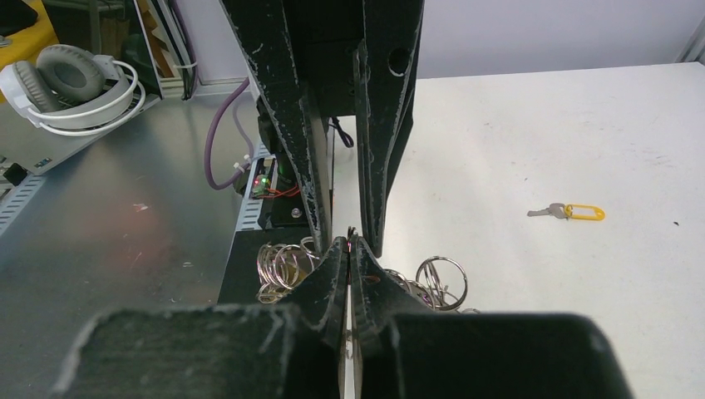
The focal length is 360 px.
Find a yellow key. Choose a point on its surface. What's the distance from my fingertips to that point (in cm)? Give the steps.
Where the fingertips would meet: at (350, 245), depth ≈ 14.9 cm
Yellow key: at (595, 215), depth ≈ 44.9 cm
Ahead = object depth - fingertip depth = 44.9 - 14.9 = 30.0 cm
Right of the fingertips ≈ 30.7 cm
Down from the fingertips ≈ -0.1 cm
Straight-line distance = √(ahead² + right² + down²) = √(30.0² + 30.7² + (-0.1)²) = 42.9 cm
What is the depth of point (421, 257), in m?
0.425
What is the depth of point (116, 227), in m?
0.489
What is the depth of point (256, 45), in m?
0.124
